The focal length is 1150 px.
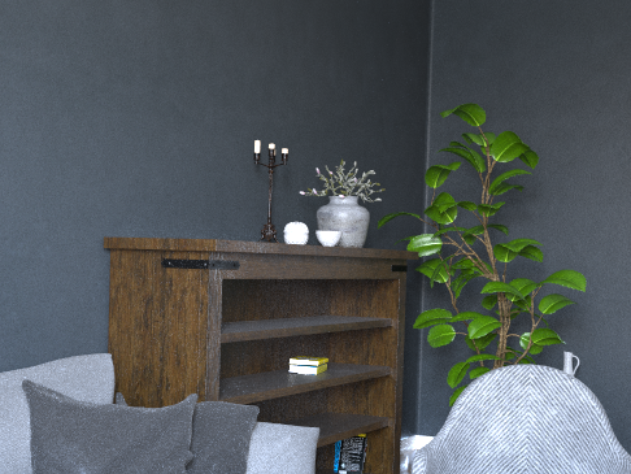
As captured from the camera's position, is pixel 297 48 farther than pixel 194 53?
Yes

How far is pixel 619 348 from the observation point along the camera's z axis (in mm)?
6410

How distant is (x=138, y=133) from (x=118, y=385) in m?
0.92

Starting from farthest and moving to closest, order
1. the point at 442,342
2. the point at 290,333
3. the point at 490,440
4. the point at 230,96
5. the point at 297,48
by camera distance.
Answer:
1. the point at 442,342
2. the point at 297,48
3. the point at 230,96
4. the point at 290,333
5. the point at 490,440

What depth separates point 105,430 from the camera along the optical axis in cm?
306

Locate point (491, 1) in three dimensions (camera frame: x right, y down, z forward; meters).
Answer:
(1.02, -1.36, 6.80)

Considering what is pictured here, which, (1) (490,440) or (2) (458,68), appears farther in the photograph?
(2) (458,68)

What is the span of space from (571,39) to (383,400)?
8.06ft

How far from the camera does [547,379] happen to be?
3.48 metres

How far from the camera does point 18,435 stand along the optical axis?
9.87 feet

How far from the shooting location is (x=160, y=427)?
3.13 meters

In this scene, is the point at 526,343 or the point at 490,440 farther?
the point at 526,343

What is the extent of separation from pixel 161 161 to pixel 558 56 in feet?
10.1

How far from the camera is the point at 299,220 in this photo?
5417 mm

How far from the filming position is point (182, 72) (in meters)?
4.48

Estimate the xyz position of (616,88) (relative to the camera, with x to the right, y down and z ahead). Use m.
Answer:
(1.67, -0.82, 6.48)

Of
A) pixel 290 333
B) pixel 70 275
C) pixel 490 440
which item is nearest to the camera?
pixel 490 440

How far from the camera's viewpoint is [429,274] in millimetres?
5976

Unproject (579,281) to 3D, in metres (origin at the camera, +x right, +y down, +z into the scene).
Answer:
(1.20, 0.20, 5.23)

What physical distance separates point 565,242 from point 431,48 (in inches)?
55.7

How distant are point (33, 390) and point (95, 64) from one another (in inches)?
52.3

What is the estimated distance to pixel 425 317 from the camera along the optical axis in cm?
595

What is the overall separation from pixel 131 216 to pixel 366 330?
1.74 m
